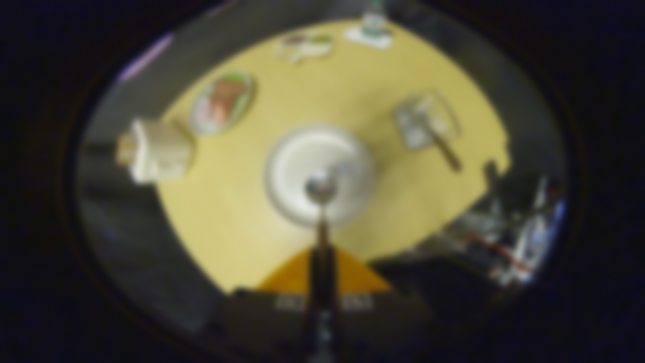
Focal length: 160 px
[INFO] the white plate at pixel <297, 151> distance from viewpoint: 309 mm
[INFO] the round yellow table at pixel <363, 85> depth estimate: 297 mm
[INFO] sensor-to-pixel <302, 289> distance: 78 mm
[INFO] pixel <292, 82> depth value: 311 mm
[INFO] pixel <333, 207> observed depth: 316 mm
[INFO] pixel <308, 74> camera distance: 306 mm
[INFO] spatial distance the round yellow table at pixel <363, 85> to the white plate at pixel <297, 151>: 228 mm
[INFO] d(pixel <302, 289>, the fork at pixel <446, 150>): 237 mm
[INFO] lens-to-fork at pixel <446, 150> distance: 176 mm
